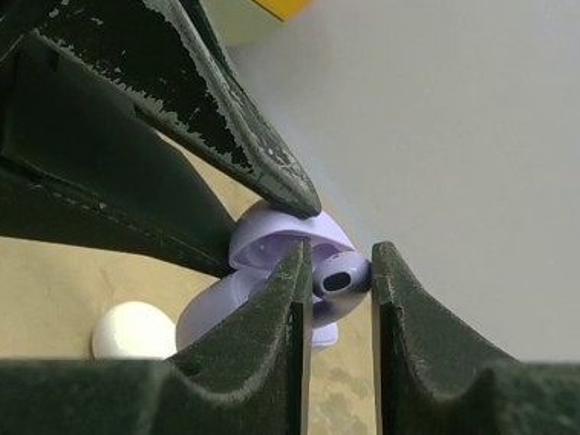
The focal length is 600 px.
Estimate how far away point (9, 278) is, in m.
0.298
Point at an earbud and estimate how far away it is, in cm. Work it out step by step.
Pixel: (342, 278)
Opposite edges: (342, 251), (342, 316)
Span in pixels = 316 - 251 = 65 px
Actual span ≈ 1.6 cm
Distance from the camera = focal length · actual span / span in pixels = 600 · 1.6 / 65 = 14.8 cm
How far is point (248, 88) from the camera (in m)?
0.693
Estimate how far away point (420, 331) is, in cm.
8.9
